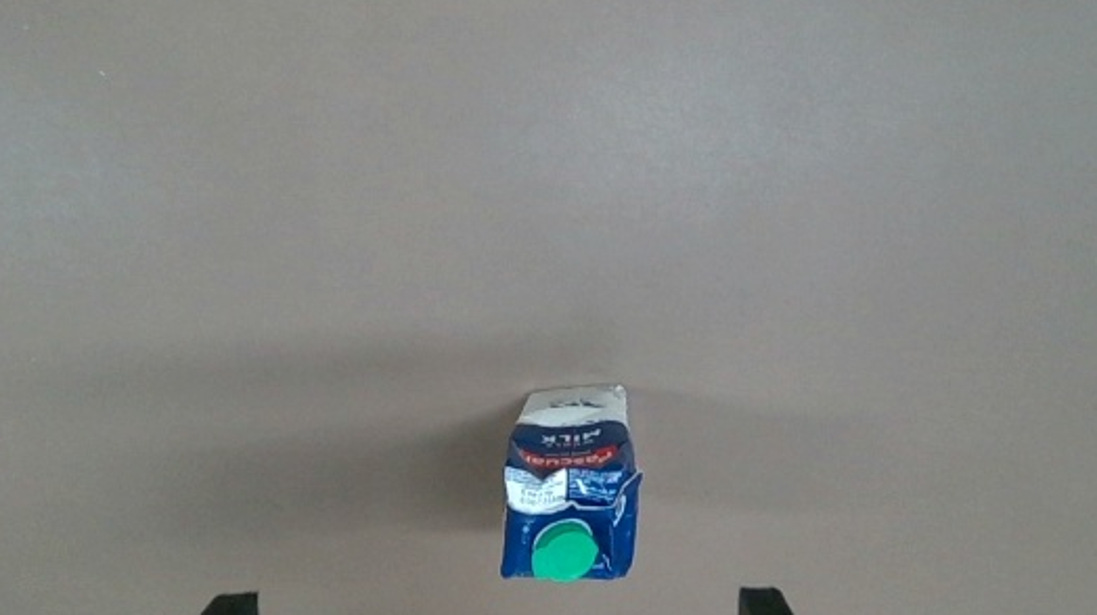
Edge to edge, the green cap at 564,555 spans 3 cm.
